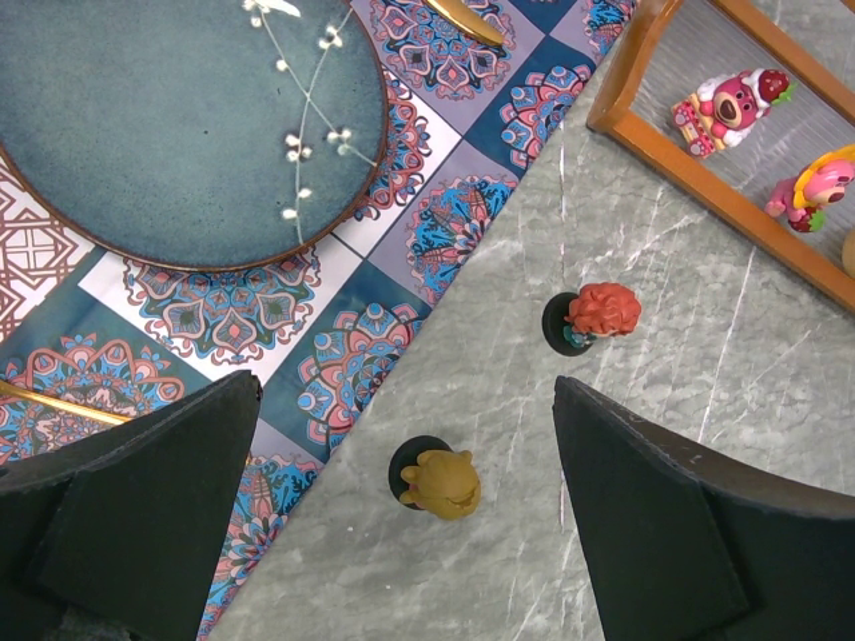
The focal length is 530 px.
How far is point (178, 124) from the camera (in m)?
0.30
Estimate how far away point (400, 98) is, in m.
0.36
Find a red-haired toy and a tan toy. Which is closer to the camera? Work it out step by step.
Red-haired toy: pixel (604, 310), depth ≈ 33.2 cm
Tan toy: pixel (434, 480), depth ≈ 29.1 cm
Depths: 29.1 < 33.2
Closer to the camera: tan toy
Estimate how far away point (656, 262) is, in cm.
41.4
